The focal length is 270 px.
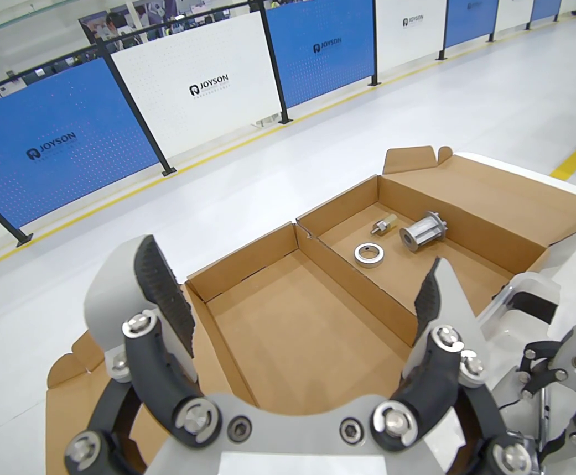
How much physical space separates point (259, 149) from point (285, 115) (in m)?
0.711

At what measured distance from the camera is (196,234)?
5.954ft

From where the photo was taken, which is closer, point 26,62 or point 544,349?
point 544,349

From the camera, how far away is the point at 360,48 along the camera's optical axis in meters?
3.202

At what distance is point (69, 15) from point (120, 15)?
27.31 inches

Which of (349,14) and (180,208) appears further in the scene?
(349,14)

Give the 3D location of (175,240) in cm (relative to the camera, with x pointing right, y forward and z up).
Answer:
(-76.6, 181.5, -2.0)

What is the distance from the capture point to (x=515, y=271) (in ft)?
1.243

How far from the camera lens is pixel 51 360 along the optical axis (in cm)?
127.5

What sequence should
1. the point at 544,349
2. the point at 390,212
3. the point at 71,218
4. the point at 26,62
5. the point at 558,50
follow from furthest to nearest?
the point at 558,50, the point at 26,62, the point at 71,218, the point at 390,212, the point at 544,349

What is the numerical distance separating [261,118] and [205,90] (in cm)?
67.8

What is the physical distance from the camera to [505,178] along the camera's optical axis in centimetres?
54.5

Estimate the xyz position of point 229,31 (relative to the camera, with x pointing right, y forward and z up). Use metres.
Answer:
(-0.533, 2.420, 1.885)

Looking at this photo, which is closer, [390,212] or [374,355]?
[374,355]

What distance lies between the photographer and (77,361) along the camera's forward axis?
38.4 centimetres

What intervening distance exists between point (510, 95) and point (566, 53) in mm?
2199

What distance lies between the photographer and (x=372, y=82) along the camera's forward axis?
3.541m

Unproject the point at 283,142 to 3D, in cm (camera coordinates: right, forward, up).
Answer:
(-4.9, 268.9, 95.4)

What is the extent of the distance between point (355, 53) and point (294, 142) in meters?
1.618

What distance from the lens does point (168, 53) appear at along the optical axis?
2.265 metres

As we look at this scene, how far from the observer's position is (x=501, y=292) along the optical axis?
0.272 meters

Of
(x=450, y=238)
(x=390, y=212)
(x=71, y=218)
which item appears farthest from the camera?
(x=71, y=218)

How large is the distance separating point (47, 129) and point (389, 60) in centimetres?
390.6
